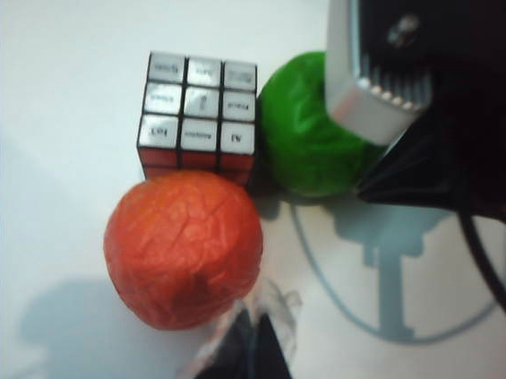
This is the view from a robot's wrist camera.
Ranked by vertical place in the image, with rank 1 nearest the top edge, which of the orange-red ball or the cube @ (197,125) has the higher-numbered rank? the orange-red ball
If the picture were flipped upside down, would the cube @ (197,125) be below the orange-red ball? yes
